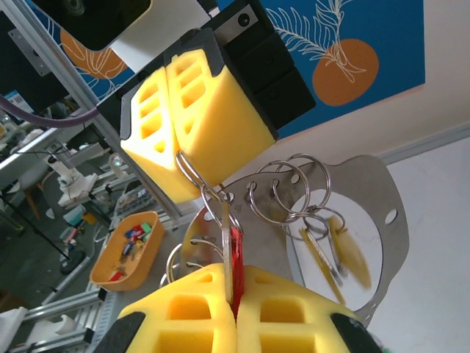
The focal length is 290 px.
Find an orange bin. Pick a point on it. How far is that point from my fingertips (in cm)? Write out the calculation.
Where the fingertips would meet: at (237, 279), depth ≈ 9.4 cm
Orange bin: at (137, 268), depth ≈ 76.2 cm
Forward = object depth - fingertip depth = 76.2 - 9.4 = 66.8 cm
Right of the fingertips ≈ -25.6 cm
Down from the fingertips ≈ 20.9 cm
Straight-line distance = √(forward² + right² + down²) = √(66.8² + (-25.6)² + 20.9²) = 74.5 cm
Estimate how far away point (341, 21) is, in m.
0.63
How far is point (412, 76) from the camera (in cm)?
71.9
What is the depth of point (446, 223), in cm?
57.6
